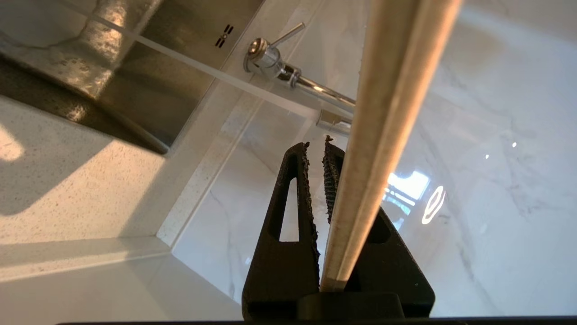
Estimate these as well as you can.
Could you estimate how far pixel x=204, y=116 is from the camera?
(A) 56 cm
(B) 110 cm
A
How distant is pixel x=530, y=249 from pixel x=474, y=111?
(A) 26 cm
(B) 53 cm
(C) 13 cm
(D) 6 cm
A
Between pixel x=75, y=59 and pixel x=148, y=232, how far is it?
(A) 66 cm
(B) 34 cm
B
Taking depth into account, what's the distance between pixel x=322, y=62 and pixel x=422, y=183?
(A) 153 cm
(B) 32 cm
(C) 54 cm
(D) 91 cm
B
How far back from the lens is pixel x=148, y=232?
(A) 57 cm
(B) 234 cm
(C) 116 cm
A
